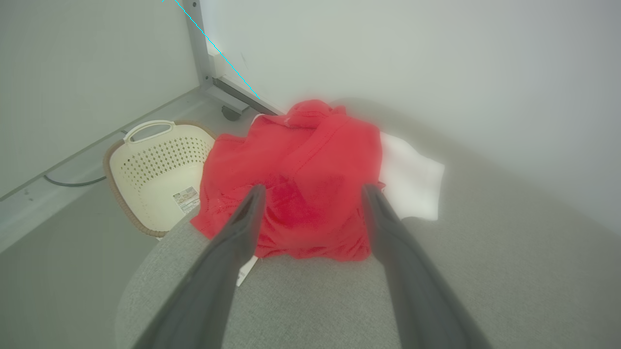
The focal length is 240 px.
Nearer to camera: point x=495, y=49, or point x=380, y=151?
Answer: point x=380, y=151
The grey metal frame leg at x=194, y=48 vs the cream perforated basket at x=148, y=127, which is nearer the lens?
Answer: the cream perforated basket
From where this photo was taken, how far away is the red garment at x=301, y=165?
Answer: about 196 millimetres
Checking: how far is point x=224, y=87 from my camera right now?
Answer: about 824 millimetres
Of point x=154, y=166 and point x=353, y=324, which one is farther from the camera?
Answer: point x=154, y=166
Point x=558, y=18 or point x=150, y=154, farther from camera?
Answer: point x=150, y=154
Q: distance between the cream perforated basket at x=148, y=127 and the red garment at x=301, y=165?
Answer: about 604 millimetres
